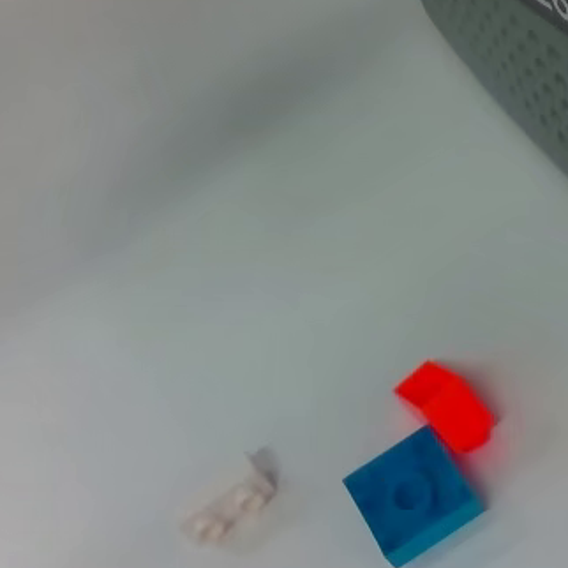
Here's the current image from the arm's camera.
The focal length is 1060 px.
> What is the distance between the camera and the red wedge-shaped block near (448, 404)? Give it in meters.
Roughly 0.33m from the viewpoint.
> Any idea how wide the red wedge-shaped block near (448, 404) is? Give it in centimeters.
2cm wide.
